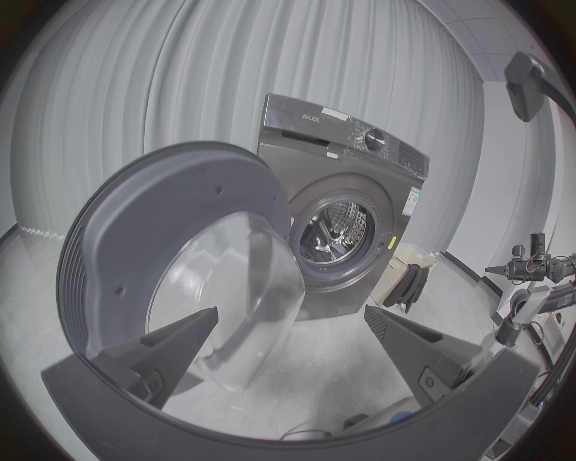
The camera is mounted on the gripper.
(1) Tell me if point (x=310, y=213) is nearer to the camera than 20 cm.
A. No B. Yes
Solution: A.
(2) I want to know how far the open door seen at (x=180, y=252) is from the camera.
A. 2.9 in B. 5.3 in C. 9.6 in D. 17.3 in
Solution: B.
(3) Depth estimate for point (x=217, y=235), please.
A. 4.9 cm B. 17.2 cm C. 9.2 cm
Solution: B.
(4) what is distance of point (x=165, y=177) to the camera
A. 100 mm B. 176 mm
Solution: A.
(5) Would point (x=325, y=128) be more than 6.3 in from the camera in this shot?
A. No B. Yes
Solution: B.
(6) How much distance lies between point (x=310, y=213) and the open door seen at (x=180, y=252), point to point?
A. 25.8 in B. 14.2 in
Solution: B.
